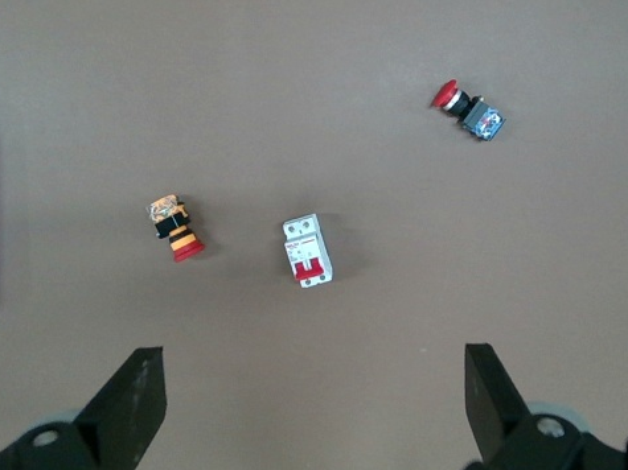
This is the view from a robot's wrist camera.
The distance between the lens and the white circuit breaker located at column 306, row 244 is 56.3 centimetres.
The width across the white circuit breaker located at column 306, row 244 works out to 4.1 centimetres.
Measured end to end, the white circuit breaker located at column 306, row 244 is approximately 7.7 centimetres.
